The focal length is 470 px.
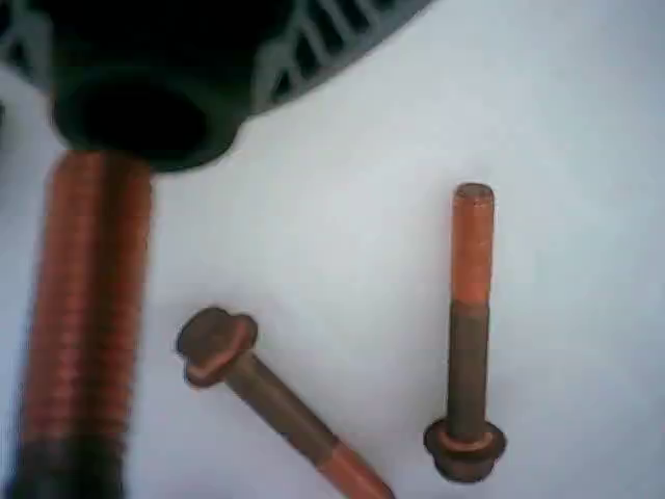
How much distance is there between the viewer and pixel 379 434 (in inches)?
8.17

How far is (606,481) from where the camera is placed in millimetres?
203

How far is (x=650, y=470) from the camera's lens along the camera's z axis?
0.670ft

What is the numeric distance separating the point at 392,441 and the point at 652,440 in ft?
0.382

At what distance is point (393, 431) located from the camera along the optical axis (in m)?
0.208

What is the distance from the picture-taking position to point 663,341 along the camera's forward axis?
21.8cm

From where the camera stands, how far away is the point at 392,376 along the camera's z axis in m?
0.216

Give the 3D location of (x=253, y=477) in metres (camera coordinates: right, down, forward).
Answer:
(-0.032, 0.101, 0.204)

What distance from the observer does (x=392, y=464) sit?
20.3cm

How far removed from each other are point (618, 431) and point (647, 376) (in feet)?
0.096

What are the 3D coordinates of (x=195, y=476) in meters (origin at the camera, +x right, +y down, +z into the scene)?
(-0.057, 0.102, 0.205)

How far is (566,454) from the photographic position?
8.17 inches

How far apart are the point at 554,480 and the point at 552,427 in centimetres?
2.1

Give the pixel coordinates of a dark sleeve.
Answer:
(135,103)
